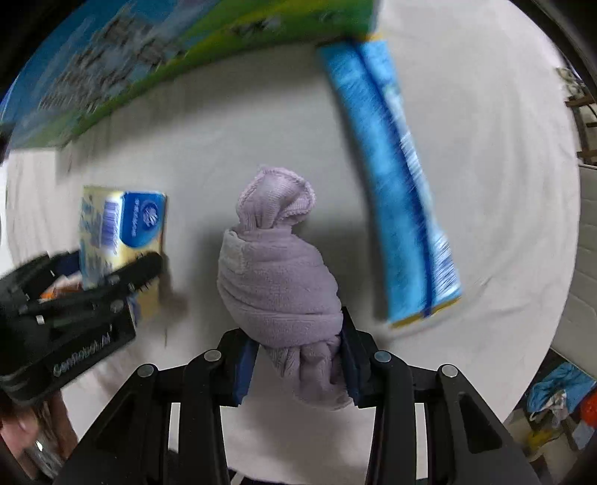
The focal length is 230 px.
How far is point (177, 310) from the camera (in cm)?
13.9
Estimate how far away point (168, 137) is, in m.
0.116
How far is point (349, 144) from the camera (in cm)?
10.3
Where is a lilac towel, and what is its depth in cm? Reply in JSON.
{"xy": [276, 287], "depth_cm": 8.3}
